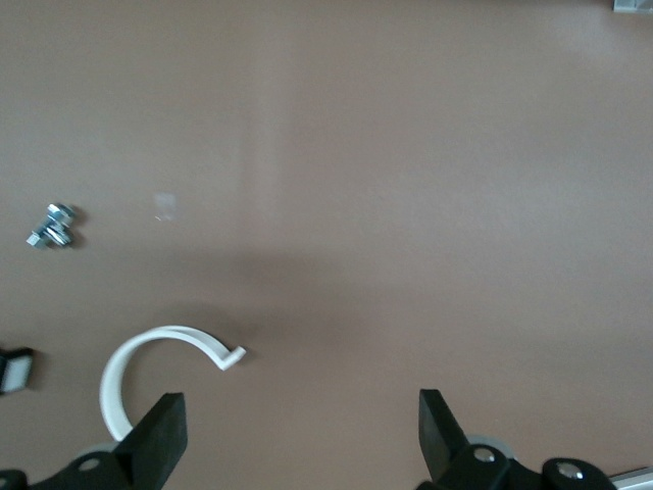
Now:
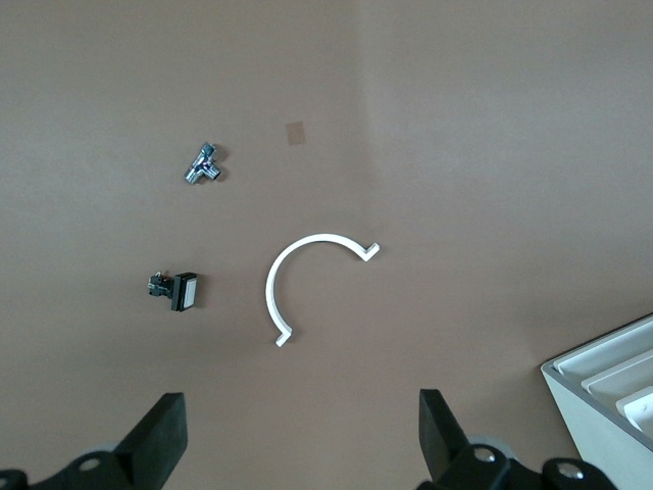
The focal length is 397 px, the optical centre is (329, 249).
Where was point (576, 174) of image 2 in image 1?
[499, 298]
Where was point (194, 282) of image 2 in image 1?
[25, 362]
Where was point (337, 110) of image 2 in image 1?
[215, 185]
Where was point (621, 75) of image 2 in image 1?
[565, 186]
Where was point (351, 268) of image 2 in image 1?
[212, 372]
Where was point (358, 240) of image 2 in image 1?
[223, 340]
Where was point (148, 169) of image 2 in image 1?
out of view
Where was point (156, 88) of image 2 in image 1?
[13, 132]
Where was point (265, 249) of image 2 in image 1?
[115, 334]
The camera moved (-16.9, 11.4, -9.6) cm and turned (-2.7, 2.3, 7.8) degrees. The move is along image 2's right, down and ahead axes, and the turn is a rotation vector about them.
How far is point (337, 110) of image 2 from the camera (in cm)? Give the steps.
In image 1: (215, 185)
Lens distortion: small
Corrected for the turn = (215, 185) rotated by (2.7, -2.3, -7.8) degrees = (187, 182)
Parallax in x = 187 − 337 = -150 px
Pixels from centre = 187 − 329 = -142 px
Depth = (focal length × move right − pixels from centre × move ahead) ÷ parallax = (397 × (-16.9) − (-142) × (-9.6)) ÷ (-150) = (-6709.3 − 1363.2) ÷ (-150) = -8072.5 ÷ (-150) = 53.8 cm
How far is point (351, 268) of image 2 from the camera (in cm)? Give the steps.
In image 1: (212, 372)
Lens distortion: small
Corrected for the turn = (212, 372) rotated by (2.7, -2.3, -7.8) degrees = (213, 369)
Parallax in x = 213 − 351 = -138 px
Pixels from centre = 213 − 329 = -116 px
Depth = (focal length × move right − pixels from centre × move ahead) ÷ parallax = (397 × (-16.9) − (-116) × (-9.6)) ÷ (-138) = (-6709.3 − 1113.6) ÷ (-138) = -7822.9 ÷ (-138) = 56.7 cm
